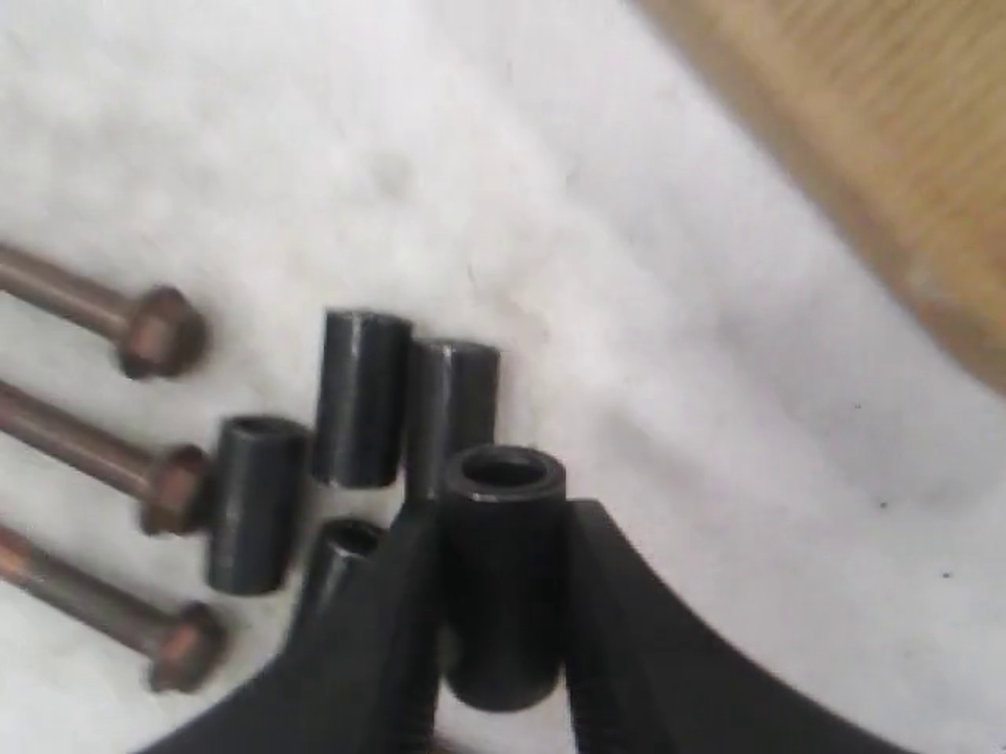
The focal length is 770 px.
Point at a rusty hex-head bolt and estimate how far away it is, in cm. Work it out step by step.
Location: (154, 330)
Endpoints: (17, 298), (204, 346)
Span in pixels = √((204 − 17)² + (346 − 298)²) = 193 px
Actual span ≈ 4.1 cm
Depth = focal length × actual span ÷ span in pixels = 770 × 4.1 ÷ 193 = 16.4 cm
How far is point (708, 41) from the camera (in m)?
0.153
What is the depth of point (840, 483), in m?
0.165
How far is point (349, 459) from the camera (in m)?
0.158
